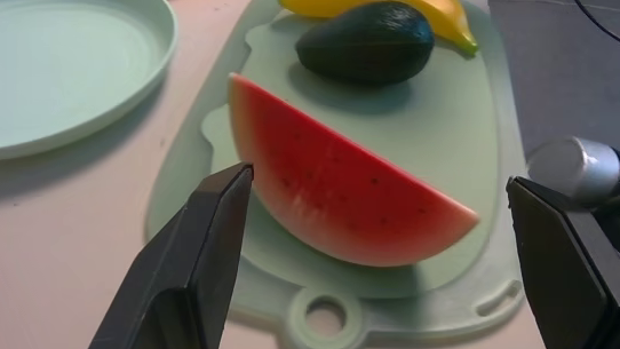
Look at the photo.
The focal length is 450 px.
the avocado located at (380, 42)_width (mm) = 48
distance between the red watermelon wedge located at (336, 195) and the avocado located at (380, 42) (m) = 0.117
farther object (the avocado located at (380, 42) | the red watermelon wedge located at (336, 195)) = avocado
